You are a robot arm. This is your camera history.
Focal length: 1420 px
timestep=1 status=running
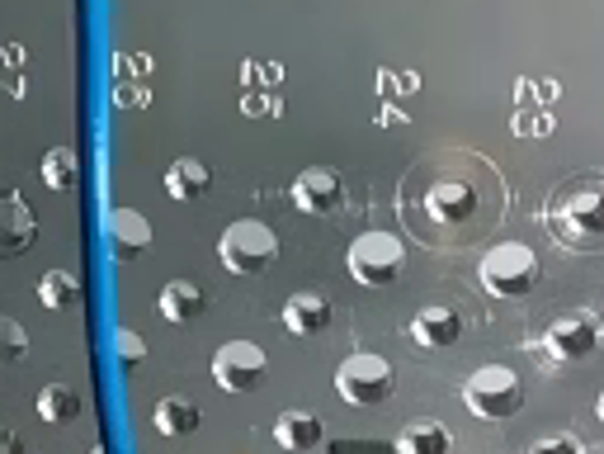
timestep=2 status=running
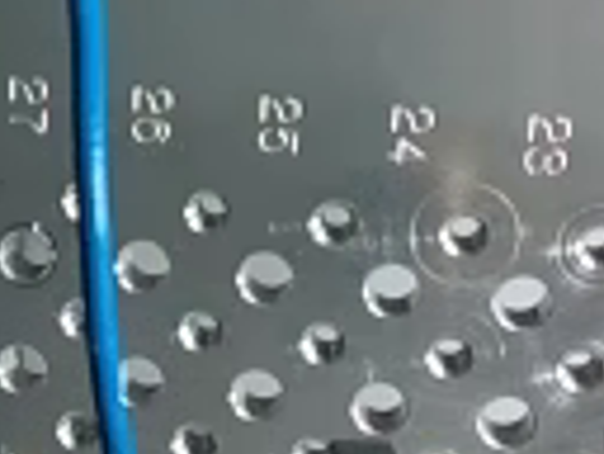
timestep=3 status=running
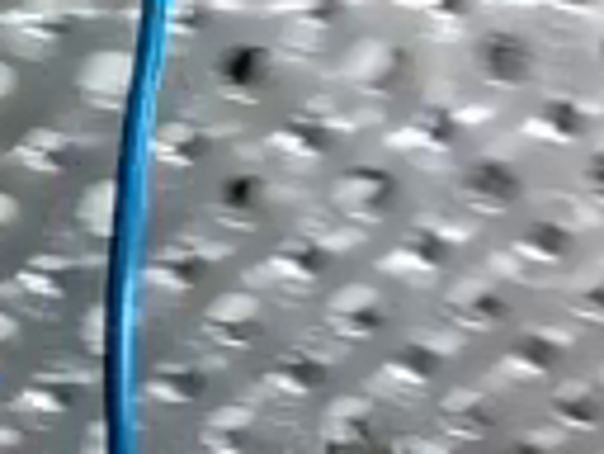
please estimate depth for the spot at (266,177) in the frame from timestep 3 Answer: around 22.1 cm
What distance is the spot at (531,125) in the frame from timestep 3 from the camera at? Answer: around 22.9 cm
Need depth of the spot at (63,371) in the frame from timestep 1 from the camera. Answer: around 23.1 cm
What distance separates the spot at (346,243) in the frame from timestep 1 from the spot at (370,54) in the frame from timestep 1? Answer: around 2.9 cm
